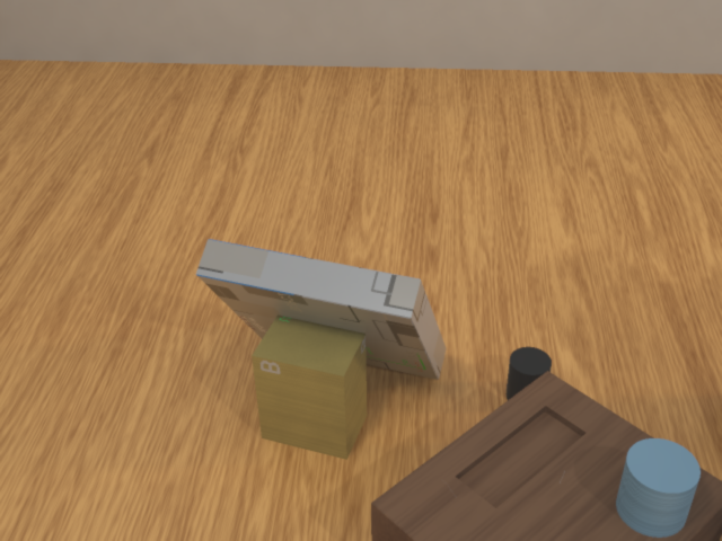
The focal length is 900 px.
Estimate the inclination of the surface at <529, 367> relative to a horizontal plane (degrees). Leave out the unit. 1
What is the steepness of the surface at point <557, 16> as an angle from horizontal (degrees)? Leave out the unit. 90
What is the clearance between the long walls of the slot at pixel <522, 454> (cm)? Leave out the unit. 2
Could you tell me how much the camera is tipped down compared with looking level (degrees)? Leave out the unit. 37
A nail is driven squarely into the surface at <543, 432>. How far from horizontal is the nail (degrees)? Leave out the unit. 90
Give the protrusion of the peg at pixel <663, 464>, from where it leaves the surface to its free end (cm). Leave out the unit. 3
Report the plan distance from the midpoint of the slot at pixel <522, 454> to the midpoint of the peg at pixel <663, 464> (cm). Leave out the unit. 6
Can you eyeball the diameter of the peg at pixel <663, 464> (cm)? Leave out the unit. 3
